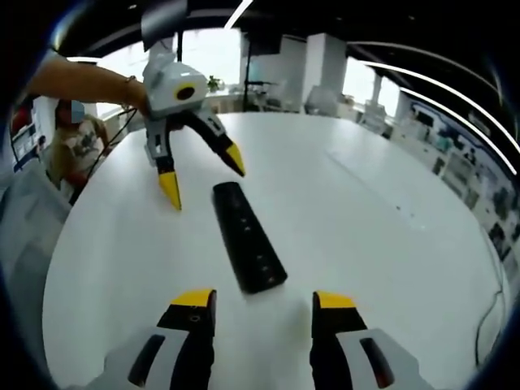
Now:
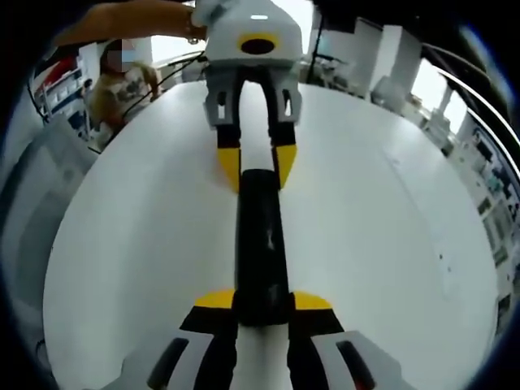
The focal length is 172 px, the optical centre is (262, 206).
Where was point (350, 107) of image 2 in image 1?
[286, 123]
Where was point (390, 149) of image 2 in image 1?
[329, 148]
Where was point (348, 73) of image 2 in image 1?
[279, 93]
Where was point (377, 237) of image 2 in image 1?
[337, 212]
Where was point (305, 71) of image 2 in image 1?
[239, 101]
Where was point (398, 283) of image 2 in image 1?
[370, 239]
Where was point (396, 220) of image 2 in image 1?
[349, 196]
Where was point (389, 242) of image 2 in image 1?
[349, 212]
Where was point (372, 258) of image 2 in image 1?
[339, 227]
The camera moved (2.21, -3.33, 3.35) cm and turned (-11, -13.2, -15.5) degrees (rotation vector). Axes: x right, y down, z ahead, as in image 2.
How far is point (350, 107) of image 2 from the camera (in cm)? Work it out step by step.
Same point in image 1: (286, 123)
Lens distortion: too large to triangulate
Estimated depth ≈ 41.7 cm
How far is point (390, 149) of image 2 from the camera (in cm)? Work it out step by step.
Same point in image 1: (329, 148)
Lens distortion: too large to triangulate
Estimated depth ≈ 29.0 cm
